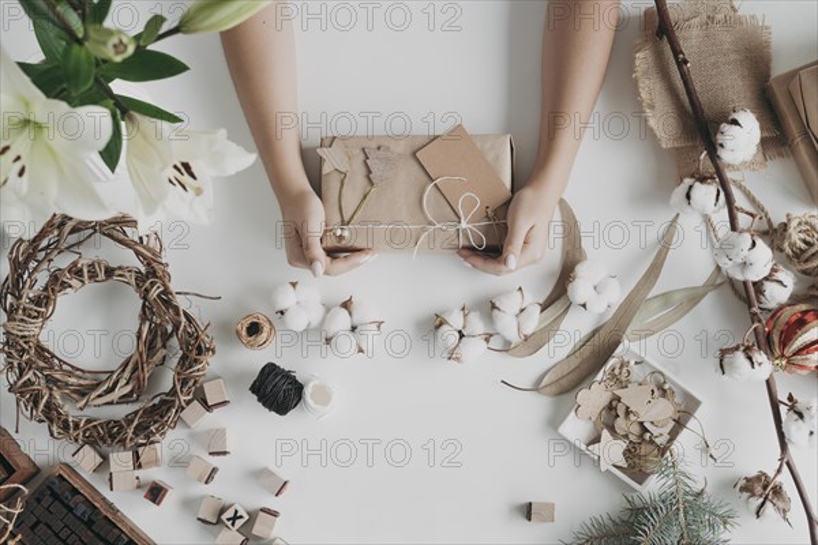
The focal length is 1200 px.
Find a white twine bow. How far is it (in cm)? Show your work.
Location: (457, 222)
Opposite edges: (423, 195), (487, 244)
Size in pixels = sqrt((487 - 423)^2 + (244 - 195)^2) = 81 px
Physical size: about 9.7 cm
Distance = focal length * physical size / size in pixels = 1200 * 9.7 / 81 = 143.7 cm
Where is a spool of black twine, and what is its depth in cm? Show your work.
Location: (277, 388)
Opposite edges: (258, 375), (297, 405)
Size in pixels = sqrt((297 - 258)^2 + (405 - 375)^2) = 49 px
Physical size: about 6.0 cm
Distance = focal length * physical size / size in pixels = 1200 * 6.0 / 49 = 146.9 cm
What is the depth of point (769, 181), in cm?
146.9
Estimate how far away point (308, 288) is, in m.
1.47
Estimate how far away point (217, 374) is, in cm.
149.1
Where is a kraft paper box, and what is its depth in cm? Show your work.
Location: (416, 191)
Opposite edges: (322, 196), (510, 187)
Size in pixels = sqrt((510 - 322)^2 + (196 - 187)^2) = 188 px
Physical size: about 22.7 cm
Distance = focal length * physical size / size in pixels = 1200 * 22.7 / 188 = 144.9 cm
